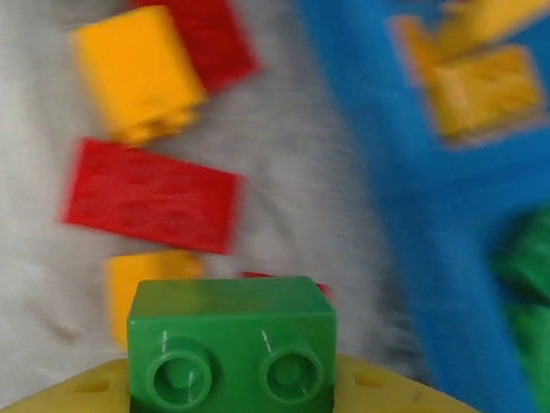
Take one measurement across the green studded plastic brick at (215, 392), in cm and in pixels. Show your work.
Real span ≈ 3.0 cm
Edge pixels: (131, 392), (332, 392)
Span in pixels = 332 - 131 = 201 px
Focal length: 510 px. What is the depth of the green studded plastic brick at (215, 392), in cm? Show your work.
Distance = focal length × real span / span in pixels = 510 × 3.0 / 201 = 7.6 cm
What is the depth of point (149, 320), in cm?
7.5
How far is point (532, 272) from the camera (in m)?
0.23
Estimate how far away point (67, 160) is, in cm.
19.8
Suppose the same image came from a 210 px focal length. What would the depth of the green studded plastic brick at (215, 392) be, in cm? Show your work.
Distance = focal length × real span / span in pixels = 210 × 3.0 / 201 = 3.1 cm
